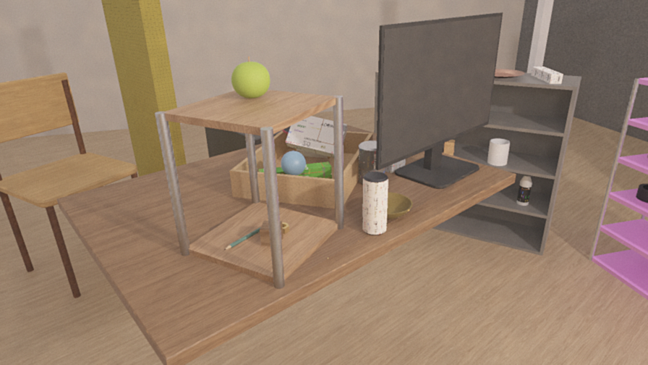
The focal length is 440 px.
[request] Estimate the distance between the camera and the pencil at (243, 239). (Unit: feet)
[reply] 3.0
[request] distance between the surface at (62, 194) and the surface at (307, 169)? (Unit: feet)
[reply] 3.6
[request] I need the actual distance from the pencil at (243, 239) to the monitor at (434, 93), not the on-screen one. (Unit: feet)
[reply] 2.1
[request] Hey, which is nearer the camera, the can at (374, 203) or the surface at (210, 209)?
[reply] can at (374, 203)
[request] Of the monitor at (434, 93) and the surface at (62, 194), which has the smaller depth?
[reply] monitor at (434, 93)
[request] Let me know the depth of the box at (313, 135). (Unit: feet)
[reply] 4.2
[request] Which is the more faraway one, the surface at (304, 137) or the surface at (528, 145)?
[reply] surface at (528, 145)
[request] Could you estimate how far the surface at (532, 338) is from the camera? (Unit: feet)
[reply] 5.2
